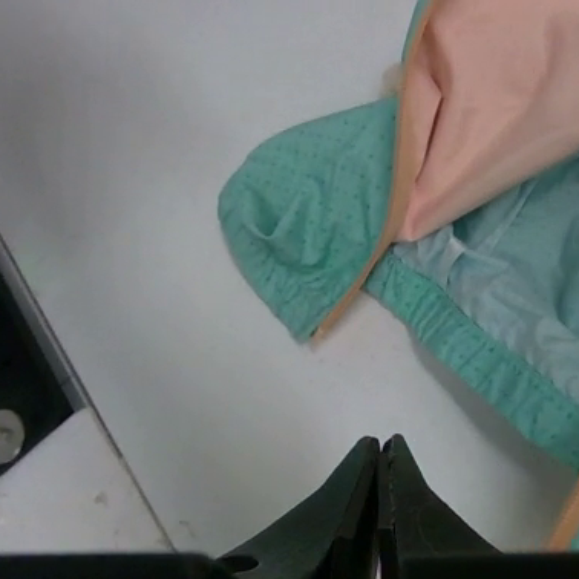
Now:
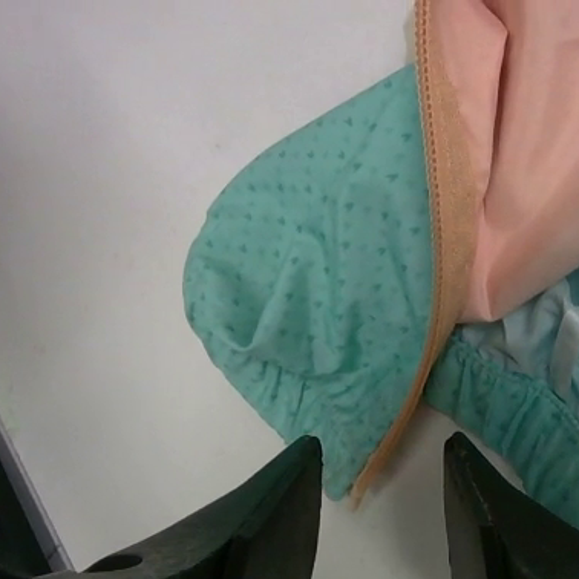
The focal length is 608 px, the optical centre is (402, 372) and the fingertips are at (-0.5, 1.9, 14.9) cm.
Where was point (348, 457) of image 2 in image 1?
[312, 317]
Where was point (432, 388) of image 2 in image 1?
[370, 281]
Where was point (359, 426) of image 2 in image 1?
[323, 297]
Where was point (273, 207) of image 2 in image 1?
[289, 162]
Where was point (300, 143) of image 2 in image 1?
[314, 128]
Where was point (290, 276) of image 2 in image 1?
[299, 201]
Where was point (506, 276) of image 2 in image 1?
[422, 218]
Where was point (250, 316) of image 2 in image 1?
[268, 222]
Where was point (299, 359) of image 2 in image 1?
[295, 251]
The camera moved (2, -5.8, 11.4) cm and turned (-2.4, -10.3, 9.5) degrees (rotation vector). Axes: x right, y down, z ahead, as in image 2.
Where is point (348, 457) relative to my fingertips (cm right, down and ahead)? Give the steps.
Match in image 1: (312, 317)
Lens distortion: small
Without the rotation = (312, 317) rotated by (2.4, 10.3, -9.5) degrees = (411, 299)
Parallax in y = 299 − 457 = -158 px
Pixels from centre = 299 − 372 = -73 px
Depth = (focal length × move down − pixels from centre × move ahead) ÷ parallax = (608 × (-5.8) − (-73) × 11.4) ÷ (-158) = (-3526.4 − (-832.2)) ÷ (-158) = -2694.2 ÷ (-158) = 17.1 cm
Right of the camera = (x − centre x) × depth ÷ focal length = (348 − 402) × 17.1 ÷ 608 = -1.5 cm
Down from the camera = (y − centre y) × depth ÷ focal length = (457 − 372) × 17.1 ÷ 608 = 2.4 cm
Offset = (right, down, depth) − fingertips = (-1.5, 2.4, 17.1) − (-0.5, 1.9, 14.9) = (-1.0, 0.5, 2.2) cm
Would closing now pinch that exact spot? no
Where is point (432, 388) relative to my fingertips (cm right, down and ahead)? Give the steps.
Match in image 1: (370, 281)
Lens distortion: small
Without the rotation = (370, 281) rotated by (2.4, 10.3, -9.5) degrees = (462, 252)
Parallax in y = 252 − 388 = -136 px
Pixels from centre = 252 − 372 = -120 px
Depth = (focal length × move down − pixels from centre × move ahead) ÷ parallax = (608 × (-5.8) − (-120) × 11.4) ÷ (-136) = (-3526.4 − (-1368)) ÷ (-136) = -2158.4 ÷ (-136) = 15.9 cm
Right of the camera = (x − centre x) × depth ÷ focal length = (432 − 402) × 15.9 ÷ 608 = 0.8 cm
Down from the camera = (y − centre y) × depth ÷ focal length = (388 − 372) × 15.9 ÷ 608 = 0.4 cm
Offset = (right, down, depth) − fingertips = (0.8, 0.4, 15.9) − (-0.5, 1.9, 14.9) = (1.3, -1.5, 1.0) cm
Would closing now pinch that exact spot? no
